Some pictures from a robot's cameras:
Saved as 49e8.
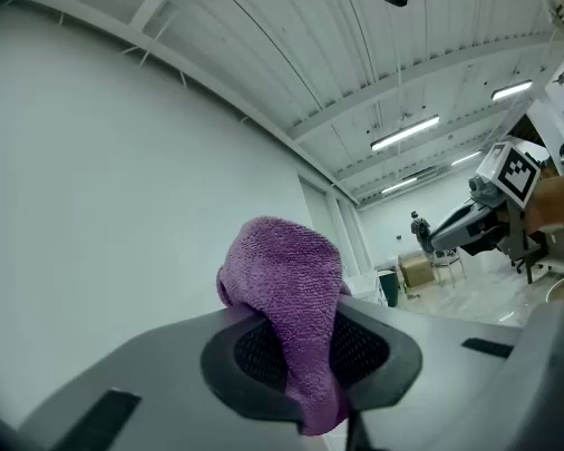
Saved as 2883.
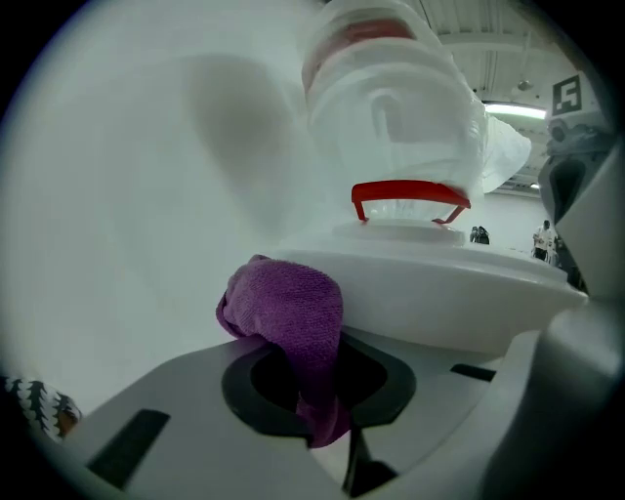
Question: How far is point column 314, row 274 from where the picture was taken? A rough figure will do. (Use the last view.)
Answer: 0.1 metres

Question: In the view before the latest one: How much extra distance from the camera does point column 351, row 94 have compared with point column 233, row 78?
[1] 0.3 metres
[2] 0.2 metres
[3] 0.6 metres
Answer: [1]

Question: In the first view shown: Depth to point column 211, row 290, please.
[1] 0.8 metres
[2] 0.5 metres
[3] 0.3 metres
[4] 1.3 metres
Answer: [1]

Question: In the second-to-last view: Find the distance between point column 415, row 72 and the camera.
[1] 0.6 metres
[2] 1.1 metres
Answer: [2]

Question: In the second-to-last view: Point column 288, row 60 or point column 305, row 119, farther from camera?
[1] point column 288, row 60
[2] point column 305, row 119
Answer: [2]

